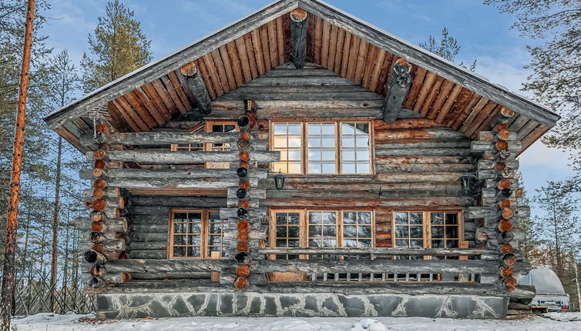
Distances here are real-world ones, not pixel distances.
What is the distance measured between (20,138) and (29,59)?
1997 mm

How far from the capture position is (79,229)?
13.5 m

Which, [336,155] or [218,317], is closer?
[218,317]

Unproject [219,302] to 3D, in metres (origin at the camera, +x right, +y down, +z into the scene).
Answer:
(-1.70, 3.29, 13.16)

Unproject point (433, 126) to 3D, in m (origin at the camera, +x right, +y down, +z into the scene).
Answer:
(4.07, -1.11, 15.55)

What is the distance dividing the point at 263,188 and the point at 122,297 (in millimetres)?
4435

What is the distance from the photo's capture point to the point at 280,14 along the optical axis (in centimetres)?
1379

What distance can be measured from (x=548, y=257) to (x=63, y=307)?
34.3 meters

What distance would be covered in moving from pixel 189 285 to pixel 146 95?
196 inches

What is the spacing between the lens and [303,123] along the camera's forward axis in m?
15.7

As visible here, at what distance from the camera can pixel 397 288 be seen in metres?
13.4

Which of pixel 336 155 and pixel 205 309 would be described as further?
pixel 336 155

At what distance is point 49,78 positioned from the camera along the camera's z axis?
2516cm

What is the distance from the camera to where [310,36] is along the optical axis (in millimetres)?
14953

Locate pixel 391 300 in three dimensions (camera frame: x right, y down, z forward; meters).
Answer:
(2.46, 3.30, 13.35)

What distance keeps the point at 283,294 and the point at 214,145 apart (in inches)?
197

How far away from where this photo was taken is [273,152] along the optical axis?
13648 millimetres

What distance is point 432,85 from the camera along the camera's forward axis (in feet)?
47.1

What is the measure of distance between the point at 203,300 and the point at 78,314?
18.1 ft

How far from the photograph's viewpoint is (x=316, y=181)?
15.3m
